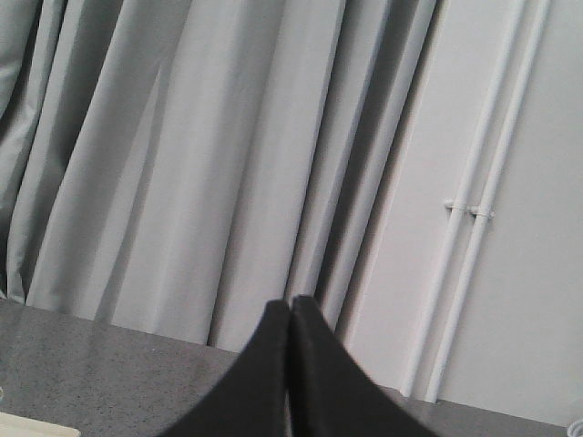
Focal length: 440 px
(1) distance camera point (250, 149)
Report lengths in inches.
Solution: roughly 30.6 in
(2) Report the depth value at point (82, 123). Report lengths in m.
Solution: roughly 0.725 m
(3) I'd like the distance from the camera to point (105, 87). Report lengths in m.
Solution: roughly 0.701 m
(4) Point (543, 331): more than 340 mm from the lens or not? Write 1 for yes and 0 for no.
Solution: 1
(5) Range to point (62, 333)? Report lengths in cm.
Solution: roughly 64.7 cm
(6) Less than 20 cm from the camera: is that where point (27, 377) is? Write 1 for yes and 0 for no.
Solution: 0
